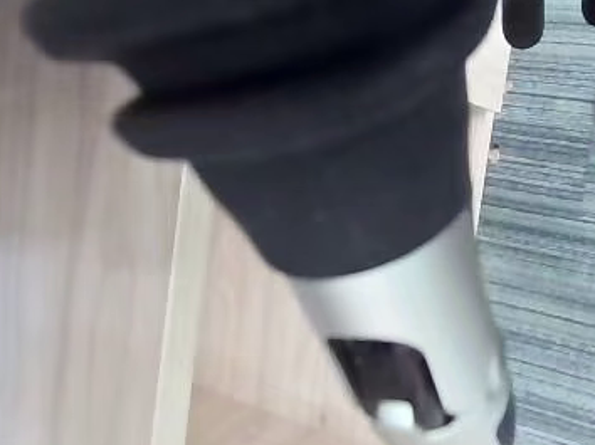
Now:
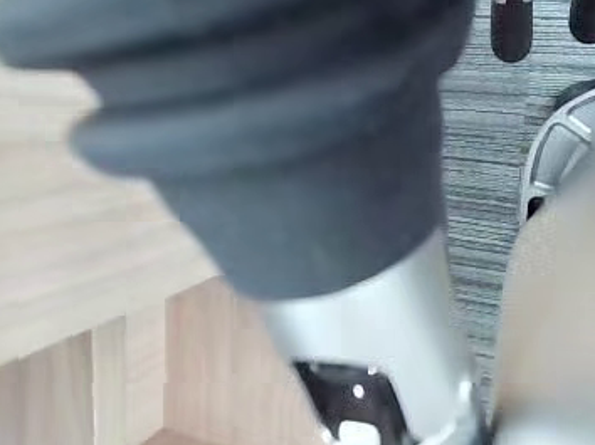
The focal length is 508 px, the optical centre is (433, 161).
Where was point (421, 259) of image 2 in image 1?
on the gripper
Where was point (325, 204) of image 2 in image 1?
moved
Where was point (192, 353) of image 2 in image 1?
[224, 298]
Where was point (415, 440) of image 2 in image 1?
on the gripper
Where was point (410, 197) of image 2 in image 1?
on the gripper
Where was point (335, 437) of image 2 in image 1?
on the gripper
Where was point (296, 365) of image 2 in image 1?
on the gripper
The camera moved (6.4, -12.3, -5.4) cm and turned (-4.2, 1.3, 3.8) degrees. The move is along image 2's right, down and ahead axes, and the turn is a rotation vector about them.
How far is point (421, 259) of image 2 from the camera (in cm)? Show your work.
Same point in image 1: it moves with the camera, so can't triangulate
Estimated depth ~ 6.9 cm
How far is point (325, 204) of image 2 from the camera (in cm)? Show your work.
Same point in image 1: it moved, so can't triangulate
Estimated depth ~ 5.7 cm
